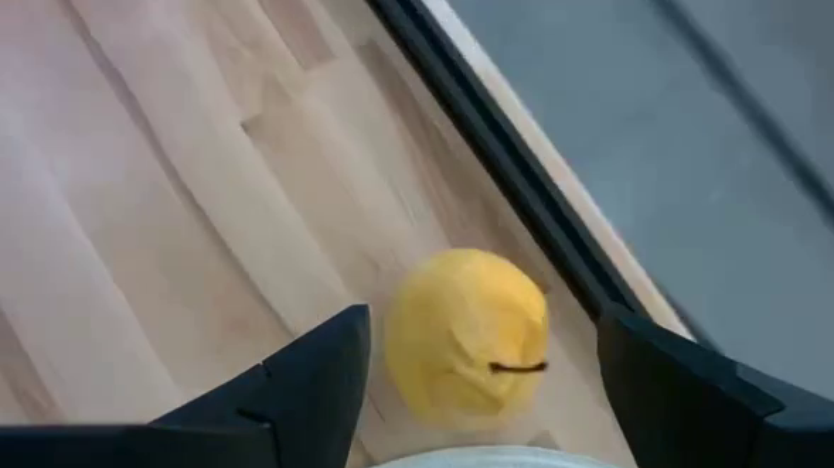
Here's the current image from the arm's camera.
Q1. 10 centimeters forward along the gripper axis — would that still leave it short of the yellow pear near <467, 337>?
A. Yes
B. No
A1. B

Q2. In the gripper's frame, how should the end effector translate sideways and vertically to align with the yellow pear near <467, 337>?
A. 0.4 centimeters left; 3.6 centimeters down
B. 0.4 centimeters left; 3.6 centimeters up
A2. A

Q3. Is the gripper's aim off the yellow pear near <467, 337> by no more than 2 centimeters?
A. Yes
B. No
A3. B

